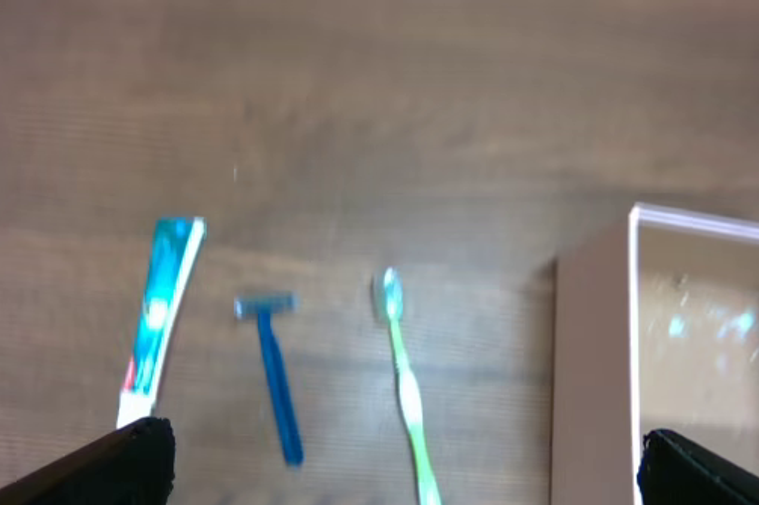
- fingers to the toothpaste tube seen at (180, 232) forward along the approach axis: 24.8 cm
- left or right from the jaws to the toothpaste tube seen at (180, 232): Left
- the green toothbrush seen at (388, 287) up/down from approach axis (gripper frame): Down: 8.8 cm
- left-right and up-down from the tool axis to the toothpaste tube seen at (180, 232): Left: 15.7 cm, then down: 5.3 cm
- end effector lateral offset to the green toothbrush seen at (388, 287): Left: 1.1 cm
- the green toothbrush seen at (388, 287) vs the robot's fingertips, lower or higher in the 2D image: Higher
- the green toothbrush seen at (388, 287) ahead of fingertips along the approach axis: 23.4 cm
